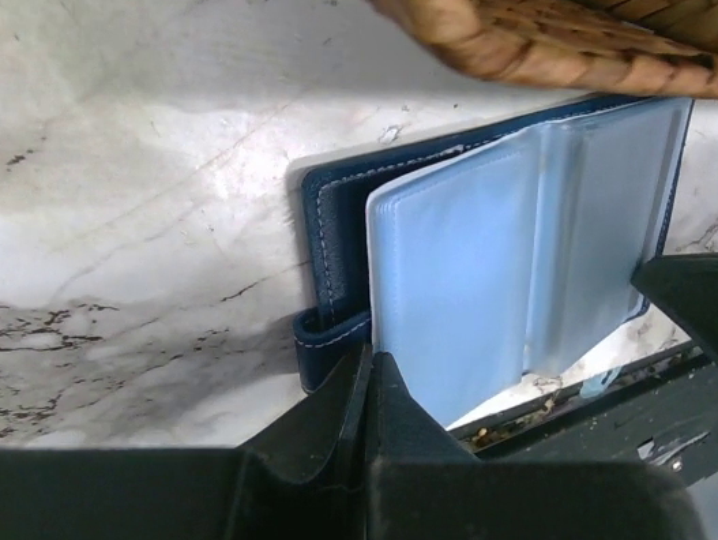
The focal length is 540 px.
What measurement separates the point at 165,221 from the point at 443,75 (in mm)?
79

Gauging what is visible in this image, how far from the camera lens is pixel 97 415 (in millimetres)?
131

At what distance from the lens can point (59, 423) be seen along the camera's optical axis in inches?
5.02

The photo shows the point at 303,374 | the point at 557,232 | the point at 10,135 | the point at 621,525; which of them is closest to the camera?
the point at 621,525

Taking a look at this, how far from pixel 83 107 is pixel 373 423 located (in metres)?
0.081

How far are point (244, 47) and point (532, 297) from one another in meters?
0.128

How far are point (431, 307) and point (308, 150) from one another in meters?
0.059

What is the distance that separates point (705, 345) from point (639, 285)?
33 mm

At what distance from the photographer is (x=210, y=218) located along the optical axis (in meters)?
0.126

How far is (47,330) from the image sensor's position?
0.388ft

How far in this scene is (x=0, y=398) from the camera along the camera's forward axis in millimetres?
119

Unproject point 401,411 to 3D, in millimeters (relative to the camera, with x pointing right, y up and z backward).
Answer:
(8, -26, -96)

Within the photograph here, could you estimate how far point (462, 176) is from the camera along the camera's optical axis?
14.6 cm

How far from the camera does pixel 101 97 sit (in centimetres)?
10.6

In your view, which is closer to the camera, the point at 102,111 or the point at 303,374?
the point at 102,111

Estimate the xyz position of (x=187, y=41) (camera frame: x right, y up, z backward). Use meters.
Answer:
(-0.034, 0.045, -0.109)

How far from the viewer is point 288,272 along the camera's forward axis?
0.142 meters

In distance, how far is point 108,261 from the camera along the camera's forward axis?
4.67 inches

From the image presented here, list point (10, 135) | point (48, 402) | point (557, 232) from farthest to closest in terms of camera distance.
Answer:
point (557, 232) → point (48, 402) → point (10, 135)

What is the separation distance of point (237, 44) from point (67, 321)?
7.0 cm

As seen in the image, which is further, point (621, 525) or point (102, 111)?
point (102, 111)

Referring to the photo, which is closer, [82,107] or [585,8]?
[82,107]

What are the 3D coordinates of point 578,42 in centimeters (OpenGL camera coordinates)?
(2.9, 3.0, -7.1)
